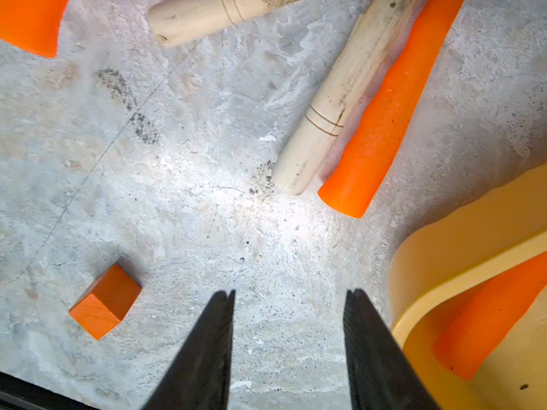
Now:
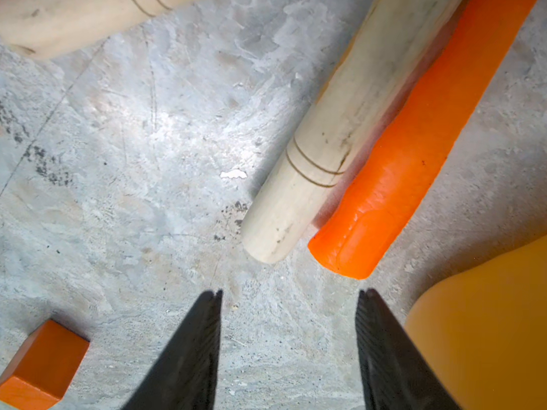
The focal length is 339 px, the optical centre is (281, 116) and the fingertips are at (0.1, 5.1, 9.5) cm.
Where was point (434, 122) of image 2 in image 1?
[398, 93]
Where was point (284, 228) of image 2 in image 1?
[302, 164]
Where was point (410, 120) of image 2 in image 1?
[384, 94]
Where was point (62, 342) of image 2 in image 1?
[122, 282]
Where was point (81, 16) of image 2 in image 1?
[197, 20]
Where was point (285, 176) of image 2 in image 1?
[303, 127]
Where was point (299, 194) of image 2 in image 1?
[312, 138]
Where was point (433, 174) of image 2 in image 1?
[401, 131]
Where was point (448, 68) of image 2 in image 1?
[405, 59]
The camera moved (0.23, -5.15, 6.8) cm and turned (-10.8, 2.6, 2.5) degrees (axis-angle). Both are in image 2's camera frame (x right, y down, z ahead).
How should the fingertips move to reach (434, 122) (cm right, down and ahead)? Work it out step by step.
Match in image 1: (398, 93)
Lens distortion: small
Without the rotation = (398, 93) rotated by (10.8, -2.6, -2.5) degrees = (382, 23)
Disparity in y = 23 - 122 = -99 px
Pixels from centre = 23 - 116 = -93 px
Depth = (focal length * move down - pixels from centre * move ahead) / disparity = (339 * (-5.15) - (-93) * 6.8) / (-99) = (-1745.85 - (-632.4)) / (-99) = -1113.45 / (-99) = 11.2 cm
Right of the camera = (x - centre x) * depth / focal length = (434 - 281) * 11.2 / 339 = 5.1 cm
Down from the camera = (y - centre y) * depth / focal length = (122 - 116) * 11.2 / 339 = 0.2 cm
From the fingertips = (right, down, depth) - fingertips = (5.1, 0.2, 11.2) - (0.1, 5.1, 9.5) = (5.0, -4.9, 1.7) cm
Is that point where the fingertips would close? no
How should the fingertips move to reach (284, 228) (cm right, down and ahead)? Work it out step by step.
Match in image 1: (302, 164)
Lens distortion: small
Without the rotation = (302, 164) rotated by (10.8, -2.6, -2.5) degrees = (287, 99)
Disparity in y = 99 - 228 = -129 px
Pixels from centre = 99 - 116 = -17 px
Depth = (focal length * move down - pixels from centre * move ahead) / disparity = (339 * (-5.15) - (-17) * 6.8) / (-129) = (-1745.85 - (-115.6)) / (-129) = -1630.25 / (-129) = 12.6 cm
Right of the camera: about 0.1 cm
Down from the camera: about 3.9 cm
From the fingertips = (right, down, depth) - fingertips = (0.1, 3.9, 12.6) - (0.1, 5.1, 9.5) = (0.0, -1.2, 3.1) cm
Is that point where the fingertips would close? no
